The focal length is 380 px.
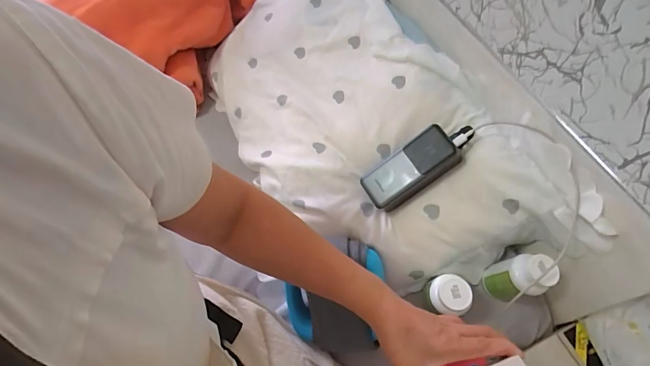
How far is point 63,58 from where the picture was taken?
179 millimetres

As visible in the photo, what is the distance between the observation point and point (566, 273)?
1.619ft

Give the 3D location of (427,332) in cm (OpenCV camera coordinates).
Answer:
(10.7, 15.5, 39.1)

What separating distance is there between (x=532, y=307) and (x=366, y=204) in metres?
0.282

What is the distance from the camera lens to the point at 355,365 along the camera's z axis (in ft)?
1.693

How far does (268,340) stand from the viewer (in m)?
0.469

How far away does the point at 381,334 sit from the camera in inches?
15.41

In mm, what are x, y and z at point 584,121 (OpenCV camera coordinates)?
(290, -69, 420)

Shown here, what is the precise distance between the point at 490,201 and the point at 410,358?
0.750 feet

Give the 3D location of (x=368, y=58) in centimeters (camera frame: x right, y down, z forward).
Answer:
(6.9, -19.7, 59.7)

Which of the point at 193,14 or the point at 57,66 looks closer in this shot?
the point at 57,66

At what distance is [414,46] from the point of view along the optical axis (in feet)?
1.858

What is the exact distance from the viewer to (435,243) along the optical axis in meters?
0.509

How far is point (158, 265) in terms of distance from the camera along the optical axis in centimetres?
24.2

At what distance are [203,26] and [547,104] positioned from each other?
2.049 ft

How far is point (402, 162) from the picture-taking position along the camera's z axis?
502 mm

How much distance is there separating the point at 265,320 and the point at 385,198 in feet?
0.730

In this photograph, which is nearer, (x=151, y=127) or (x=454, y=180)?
(x=151, y=127)

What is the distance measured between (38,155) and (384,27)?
20.23 inches

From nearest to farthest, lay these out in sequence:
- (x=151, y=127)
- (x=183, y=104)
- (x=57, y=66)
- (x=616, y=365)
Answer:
(x=57, y=66)
(x=151, y=127)
(x=183, y=104)
(x=616, y=365)

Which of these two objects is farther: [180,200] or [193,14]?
[193,14]

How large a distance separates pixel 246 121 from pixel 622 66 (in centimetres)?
52.7

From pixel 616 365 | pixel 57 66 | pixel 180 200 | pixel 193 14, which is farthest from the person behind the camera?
pixel 193 14
